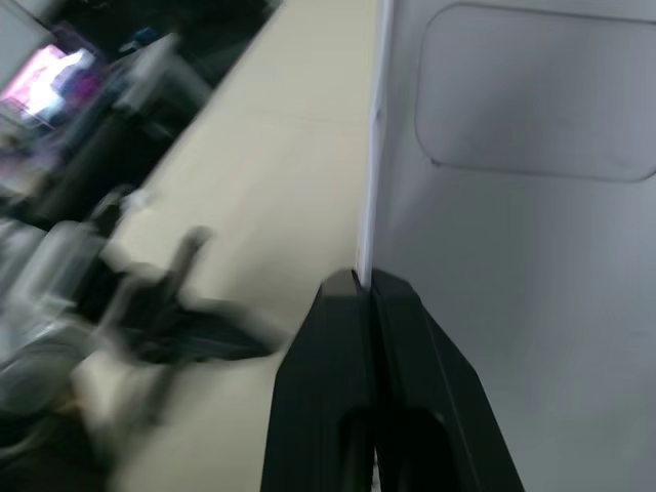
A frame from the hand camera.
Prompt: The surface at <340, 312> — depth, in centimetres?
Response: approx. 7.3 centimetres

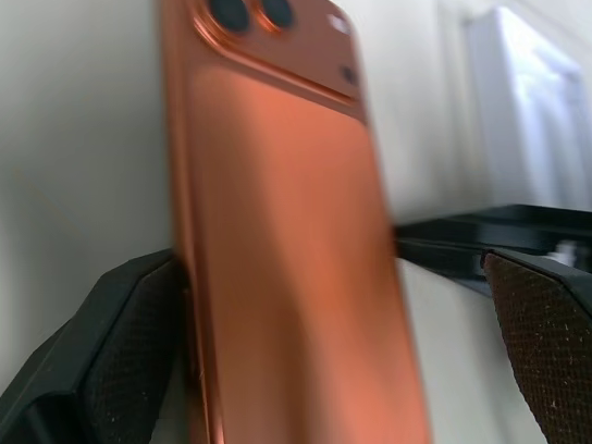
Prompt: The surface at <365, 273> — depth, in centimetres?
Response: approx. 12.1 centimetres

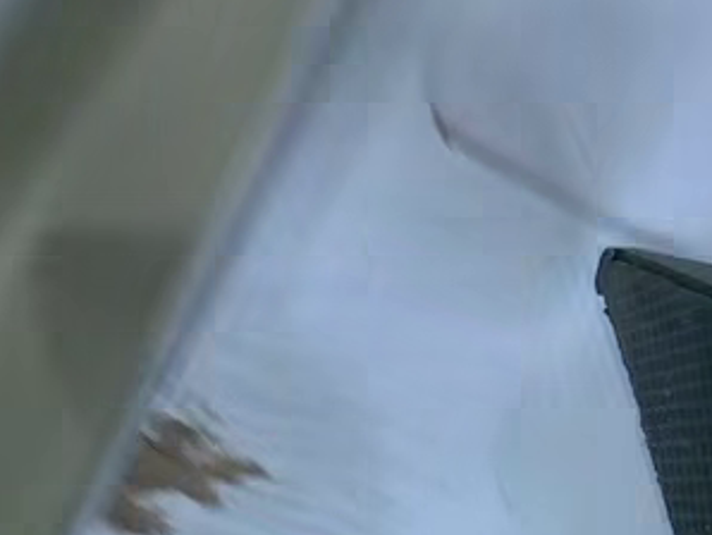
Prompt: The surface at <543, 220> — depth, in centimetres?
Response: approx. 12.6 centimetres

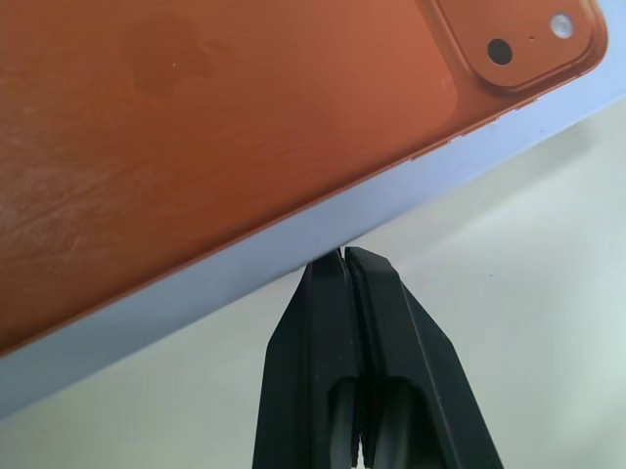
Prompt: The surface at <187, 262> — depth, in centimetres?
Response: approx. 8.0 centimetres

